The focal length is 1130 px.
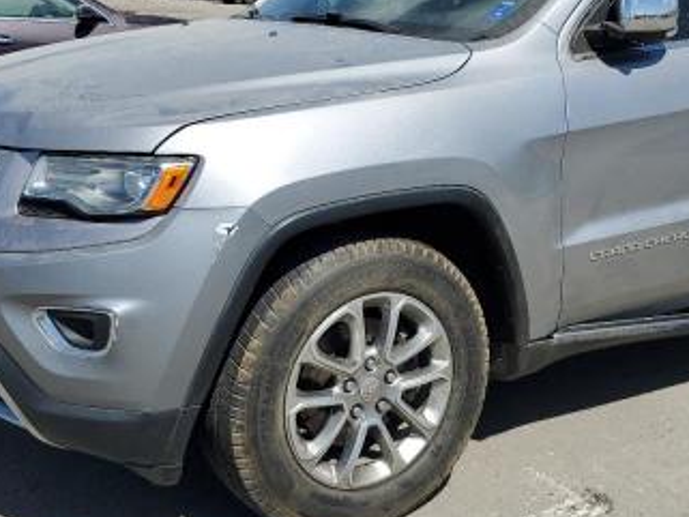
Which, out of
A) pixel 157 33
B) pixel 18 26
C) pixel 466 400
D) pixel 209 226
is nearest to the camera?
pixel 209 226

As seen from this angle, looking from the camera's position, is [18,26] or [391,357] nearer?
[391,357]

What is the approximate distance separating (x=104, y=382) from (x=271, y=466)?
48 cm

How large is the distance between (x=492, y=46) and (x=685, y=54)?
30.0 inches

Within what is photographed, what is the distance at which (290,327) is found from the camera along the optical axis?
285cm

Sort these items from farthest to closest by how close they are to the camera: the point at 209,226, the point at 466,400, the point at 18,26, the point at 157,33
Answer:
the point at 18,26, the point at 157,33, the point at 466,400, the point at 209,226

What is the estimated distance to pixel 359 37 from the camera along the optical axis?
3.49 metres

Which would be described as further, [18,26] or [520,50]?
[18,26]

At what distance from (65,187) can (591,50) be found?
1.59 meters

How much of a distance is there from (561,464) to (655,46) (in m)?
1.37

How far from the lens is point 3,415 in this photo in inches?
119

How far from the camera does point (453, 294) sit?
3126 mm

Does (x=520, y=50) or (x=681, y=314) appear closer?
(x=520, y=50)

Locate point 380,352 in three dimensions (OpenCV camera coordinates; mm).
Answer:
(100, 255, 3069)

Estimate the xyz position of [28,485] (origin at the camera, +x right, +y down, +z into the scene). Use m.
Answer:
(-0.94, 0.68, 3.51)

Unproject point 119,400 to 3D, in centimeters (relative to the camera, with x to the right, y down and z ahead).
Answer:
(-54, 34, 278)

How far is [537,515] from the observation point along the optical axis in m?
3.27

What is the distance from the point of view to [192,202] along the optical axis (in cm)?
271

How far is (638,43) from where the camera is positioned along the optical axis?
3455mm

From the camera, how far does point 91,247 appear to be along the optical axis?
8.95ft

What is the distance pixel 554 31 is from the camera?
331 cm

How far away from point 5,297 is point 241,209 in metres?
0.61

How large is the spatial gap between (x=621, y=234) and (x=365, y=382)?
974 mm
